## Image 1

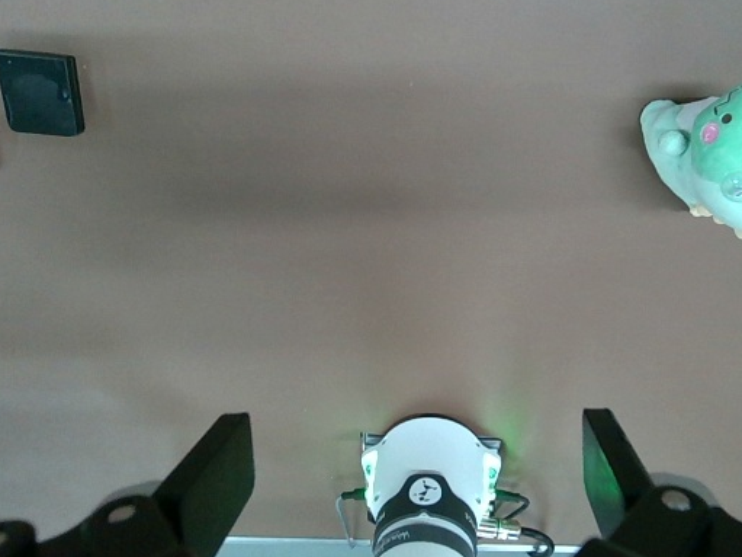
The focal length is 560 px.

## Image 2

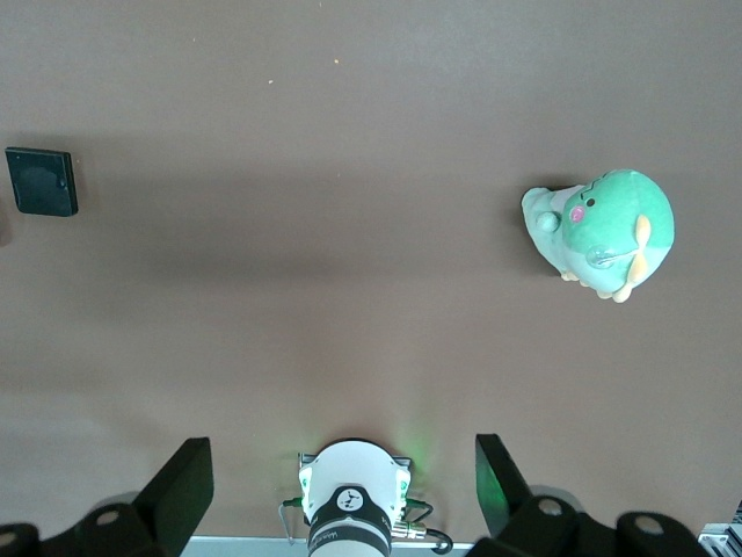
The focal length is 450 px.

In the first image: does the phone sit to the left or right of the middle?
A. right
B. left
B

